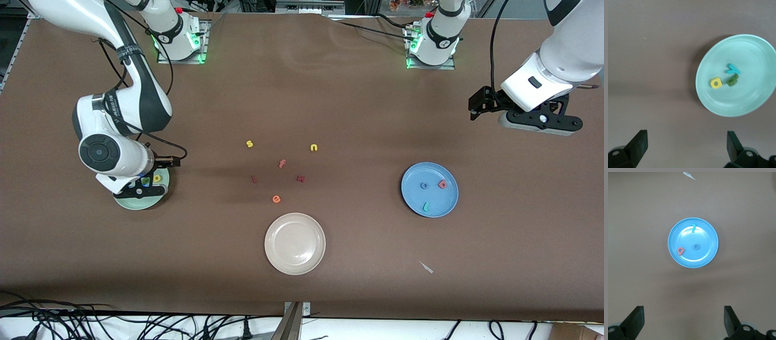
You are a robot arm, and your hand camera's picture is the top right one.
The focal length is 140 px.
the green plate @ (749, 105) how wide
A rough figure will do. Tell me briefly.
0.20 m, roughly.
